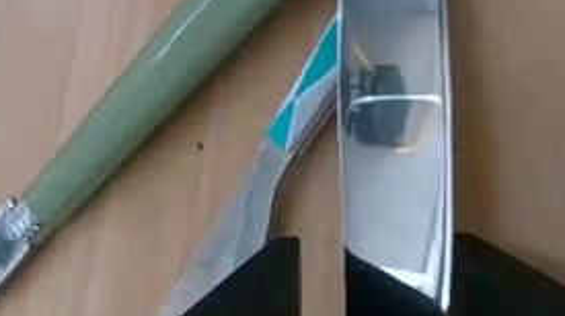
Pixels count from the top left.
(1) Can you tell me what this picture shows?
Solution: It shows a close-up of a few long, utensil-like objects on a light brown surface, with black gripper fingers at the bottom edge.
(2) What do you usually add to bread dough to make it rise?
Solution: Yeast
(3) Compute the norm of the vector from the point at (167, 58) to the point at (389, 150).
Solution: Approximately 6.1 cm.
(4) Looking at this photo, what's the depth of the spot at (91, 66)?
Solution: It's roughly 16.3 cm from the lens.
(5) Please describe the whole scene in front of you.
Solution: A long green handle with a silver metal end lies diagonally on the left, on a light brown, wood-like surface. Near the middle is a slim object with a teal and white geometric pattern, and beside it is a shiny metal piece with a dark reflection. My black gripper fingers show along the bottom edge.
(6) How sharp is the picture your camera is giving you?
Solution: It is rather soft and slightly blurry, so fine details are hard to make out.
